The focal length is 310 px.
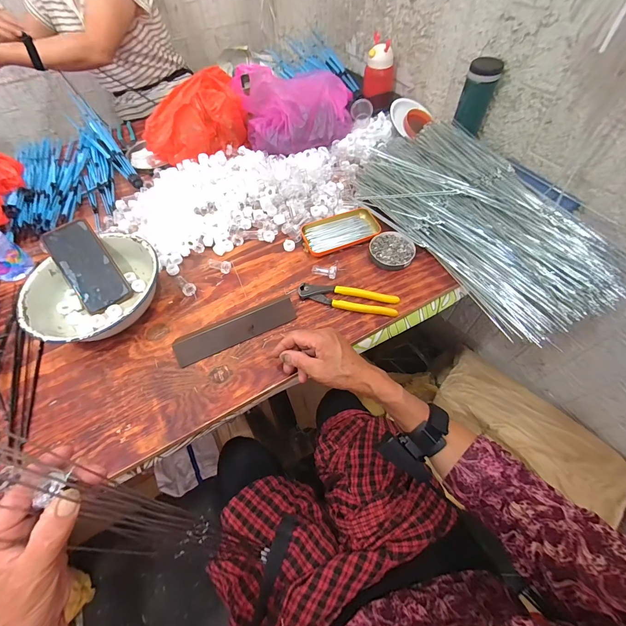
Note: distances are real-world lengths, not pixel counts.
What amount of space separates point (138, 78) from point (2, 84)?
26.03 inches

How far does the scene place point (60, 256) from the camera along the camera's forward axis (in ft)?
1.696

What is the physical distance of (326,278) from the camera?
55.3 cm

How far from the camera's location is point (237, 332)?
48.9 cm

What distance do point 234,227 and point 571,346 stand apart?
82.4cm

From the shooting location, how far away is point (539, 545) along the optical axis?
29.8cm

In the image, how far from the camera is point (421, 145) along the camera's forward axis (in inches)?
26.10

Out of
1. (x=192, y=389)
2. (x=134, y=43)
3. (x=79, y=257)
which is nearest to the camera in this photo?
(x=192, y=389)

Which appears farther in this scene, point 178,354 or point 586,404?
point 586,404

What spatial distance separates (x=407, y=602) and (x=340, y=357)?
0.302 m

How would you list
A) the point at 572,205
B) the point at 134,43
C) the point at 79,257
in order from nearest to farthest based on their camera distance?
the point at 79,257 < the point at 572,205 < the point at 134,43

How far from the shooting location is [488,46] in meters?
0.604

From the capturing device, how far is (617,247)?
54.7 cm

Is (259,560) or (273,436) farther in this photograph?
(273,436)

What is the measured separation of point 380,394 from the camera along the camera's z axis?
40.6cm

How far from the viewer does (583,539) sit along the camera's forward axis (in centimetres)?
27.5

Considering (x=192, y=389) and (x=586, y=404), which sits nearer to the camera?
(x=192, y=389)

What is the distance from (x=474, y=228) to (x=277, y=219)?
362mm

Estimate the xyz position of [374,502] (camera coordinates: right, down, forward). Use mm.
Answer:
(93, 288, 485)

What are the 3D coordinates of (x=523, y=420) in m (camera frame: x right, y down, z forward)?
(0.497, 0.254, 0.754)

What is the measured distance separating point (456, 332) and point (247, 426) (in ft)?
2.714

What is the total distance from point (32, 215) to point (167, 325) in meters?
0.400

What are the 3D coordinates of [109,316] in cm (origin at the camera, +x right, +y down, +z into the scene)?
(-34.5, 0.5, 51.8)
